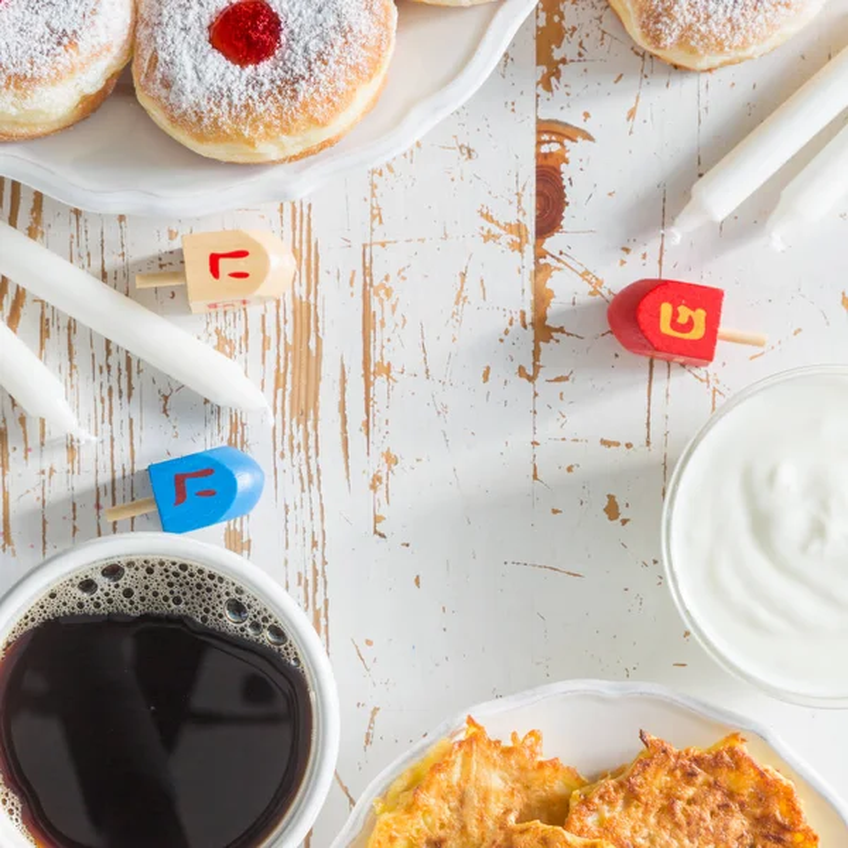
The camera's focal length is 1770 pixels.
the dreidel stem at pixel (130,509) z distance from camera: 50.5 centimeters.
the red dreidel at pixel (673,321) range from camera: 50.4 centimeters.
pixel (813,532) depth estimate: 49.8 centimeters.
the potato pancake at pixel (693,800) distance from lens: 49.2 centimeters.
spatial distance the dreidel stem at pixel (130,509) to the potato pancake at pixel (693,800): 17.8 centimeters.
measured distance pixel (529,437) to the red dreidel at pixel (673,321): 5.7 centimeters.
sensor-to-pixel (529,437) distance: 52.8 centimeters.
